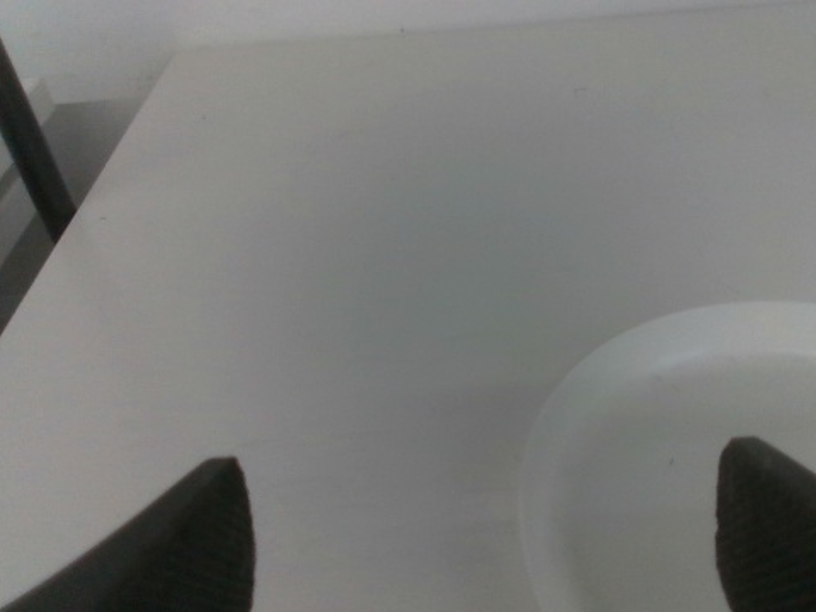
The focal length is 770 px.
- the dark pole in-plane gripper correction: left by 22.2 centimetres; up by 0.8 centimetres
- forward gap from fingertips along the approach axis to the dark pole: 29.0 centimetres
